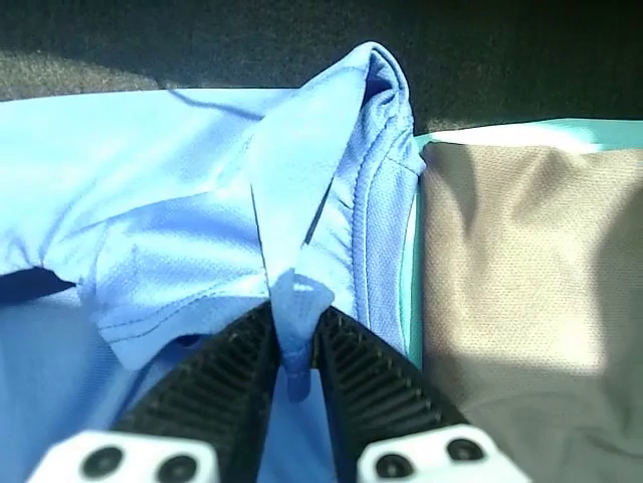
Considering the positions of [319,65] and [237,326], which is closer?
[237,326]

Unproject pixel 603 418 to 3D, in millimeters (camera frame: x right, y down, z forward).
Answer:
(112, 71, 178)

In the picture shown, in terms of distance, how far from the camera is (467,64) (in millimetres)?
210

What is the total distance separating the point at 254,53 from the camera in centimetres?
20.7

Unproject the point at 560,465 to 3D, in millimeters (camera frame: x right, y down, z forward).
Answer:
(95, 90, 179)

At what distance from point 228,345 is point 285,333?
0.78 inches

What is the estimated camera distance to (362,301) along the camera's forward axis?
161mm

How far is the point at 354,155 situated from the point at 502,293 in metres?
0.078

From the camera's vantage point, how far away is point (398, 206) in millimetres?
166

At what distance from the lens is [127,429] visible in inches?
3.20

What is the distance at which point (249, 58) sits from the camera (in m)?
0.208

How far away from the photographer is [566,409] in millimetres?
174

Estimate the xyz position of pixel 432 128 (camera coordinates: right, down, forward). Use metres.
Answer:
(0.054, -0.050, 0.213)

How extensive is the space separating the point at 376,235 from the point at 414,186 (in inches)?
1.05

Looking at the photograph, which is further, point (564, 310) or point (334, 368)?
point (564, 310)

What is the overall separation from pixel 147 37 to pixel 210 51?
0.094ft

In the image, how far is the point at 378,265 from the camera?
163 millimetres

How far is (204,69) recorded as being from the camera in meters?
0.207

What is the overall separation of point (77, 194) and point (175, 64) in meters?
0.079

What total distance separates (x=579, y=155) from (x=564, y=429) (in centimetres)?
10.6
